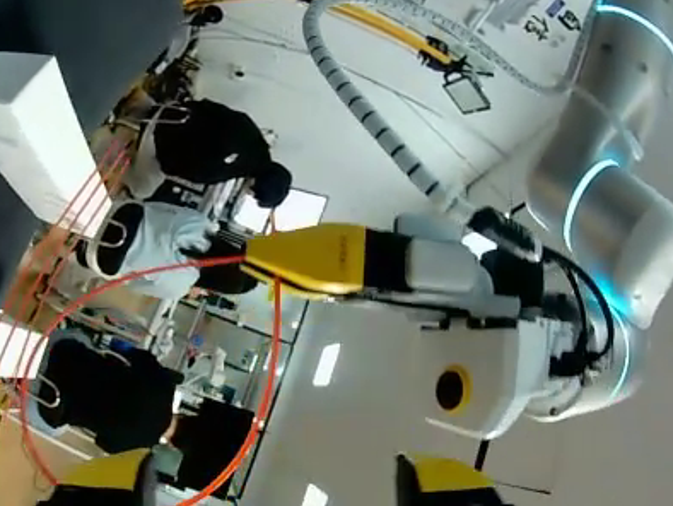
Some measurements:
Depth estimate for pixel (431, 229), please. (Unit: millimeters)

163 mm.

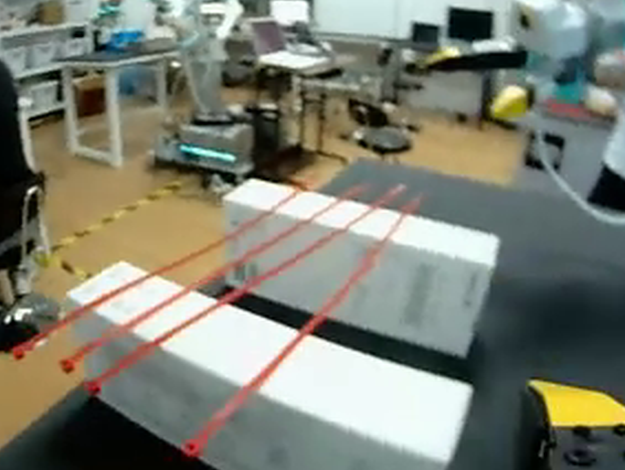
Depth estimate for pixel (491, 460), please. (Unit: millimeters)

330 mm.

